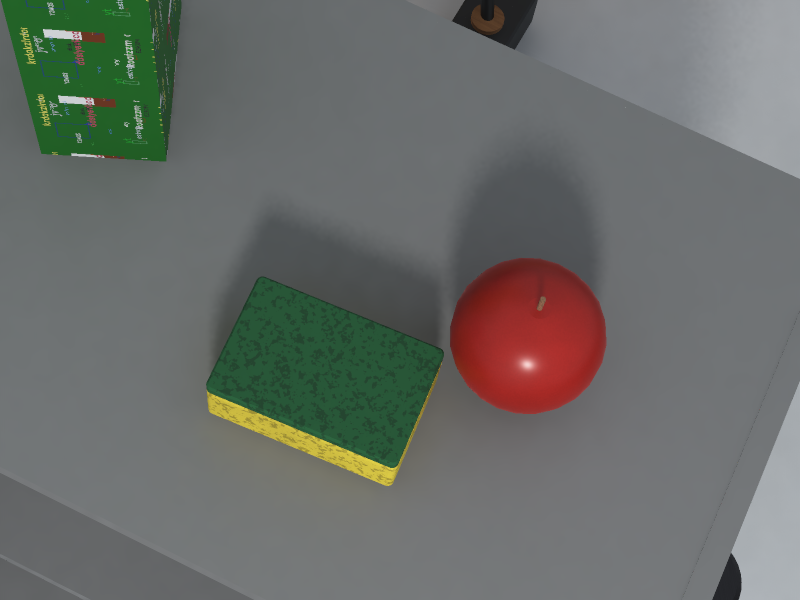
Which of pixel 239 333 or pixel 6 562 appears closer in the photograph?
pixel 239 333

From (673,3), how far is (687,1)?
13 mm

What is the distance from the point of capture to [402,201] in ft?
2.576

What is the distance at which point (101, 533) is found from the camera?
0.942 meters

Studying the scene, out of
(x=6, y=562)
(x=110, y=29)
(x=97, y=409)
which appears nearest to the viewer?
(x=110, y=29)

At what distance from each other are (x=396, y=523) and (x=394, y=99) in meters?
0.219

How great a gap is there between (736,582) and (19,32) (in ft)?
2.097

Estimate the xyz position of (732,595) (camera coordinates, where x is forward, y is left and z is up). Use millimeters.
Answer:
(1081, -224, -199)

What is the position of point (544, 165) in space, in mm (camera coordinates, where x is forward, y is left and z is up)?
(799, -72, 67)

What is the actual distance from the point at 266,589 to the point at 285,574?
0.011 meters

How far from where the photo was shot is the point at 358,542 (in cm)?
71.7

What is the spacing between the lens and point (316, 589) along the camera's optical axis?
707 millimetres

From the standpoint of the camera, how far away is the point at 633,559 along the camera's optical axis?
0.724 meters

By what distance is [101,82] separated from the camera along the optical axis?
2.345ft

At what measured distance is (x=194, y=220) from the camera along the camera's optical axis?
2.534 ft

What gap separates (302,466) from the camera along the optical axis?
0.729 m

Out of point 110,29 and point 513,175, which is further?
point 513,175
